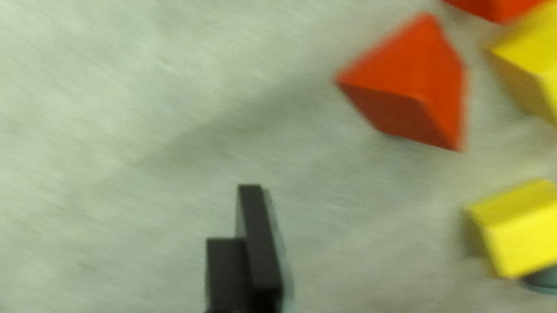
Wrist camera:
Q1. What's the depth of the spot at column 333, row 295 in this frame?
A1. 37.7 centimetres

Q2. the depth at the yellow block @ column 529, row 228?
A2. 33.3 centimetres

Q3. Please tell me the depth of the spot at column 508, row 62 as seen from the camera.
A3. 27.8 centimetres

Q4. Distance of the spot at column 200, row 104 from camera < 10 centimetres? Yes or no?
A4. no

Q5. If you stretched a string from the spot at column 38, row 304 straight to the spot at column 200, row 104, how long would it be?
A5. 13.7 centimetres

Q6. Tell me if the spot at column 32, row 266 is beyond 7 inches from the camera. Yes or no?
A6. yes

